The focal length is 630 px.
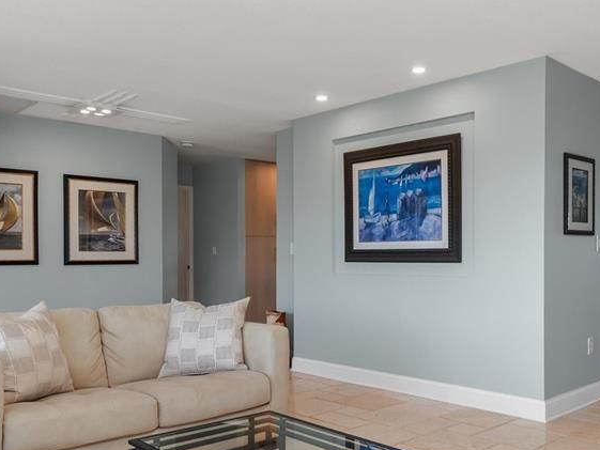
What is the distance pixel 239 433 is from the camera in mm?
2350

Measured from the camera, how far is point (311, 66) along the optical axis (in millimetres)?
4401

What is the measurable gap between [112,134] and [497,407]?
15.1 ft

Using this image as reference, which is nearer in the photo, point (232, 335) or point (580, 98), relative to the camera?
point (232, 335)

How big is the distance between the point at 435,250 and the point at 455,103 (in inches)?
43.9

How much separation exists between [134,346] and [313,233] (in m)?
2.68

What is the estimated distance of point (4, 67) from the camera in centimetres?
455

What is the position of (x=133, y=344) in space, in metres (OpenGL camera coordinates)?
(-0.92, -0.67, -3.52)

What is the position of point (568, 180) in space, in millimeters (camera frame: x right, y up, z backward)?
(1898, 316, -4309)

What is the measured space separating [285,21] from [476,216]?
6.47ft

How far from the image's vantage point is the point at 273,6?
337 cm

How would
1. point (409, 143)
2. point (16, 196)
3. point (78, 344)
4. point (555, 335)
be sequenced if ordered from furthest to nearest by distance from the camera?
1. point (16, 196)
2. point (409, 143)
3. point (555, 335)
4. point (78, 344)

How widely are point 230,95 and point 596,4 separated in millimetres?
2915

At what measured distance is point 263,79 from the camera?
475 centimetres

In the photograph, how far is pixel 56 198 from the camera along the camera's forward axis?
20.4ft

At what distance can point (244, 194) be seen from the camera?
27.3ft

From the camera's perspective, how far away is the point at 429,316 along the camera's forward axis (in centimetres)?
480

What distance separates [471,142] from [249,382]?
244 centimetres

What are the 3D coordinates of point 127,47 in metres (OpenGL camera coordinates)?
(-1.06, 1.10, -4.07)

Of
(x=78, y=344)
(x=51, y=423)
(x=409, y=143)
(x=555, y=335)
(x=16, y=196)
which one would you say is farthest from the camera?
(x=16, y=196)

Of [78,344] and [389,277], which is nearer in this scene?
[78,344]

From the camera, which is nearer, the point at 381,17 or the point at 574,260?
the point at 381,17

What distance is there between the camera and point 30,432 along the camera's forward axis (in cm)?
263
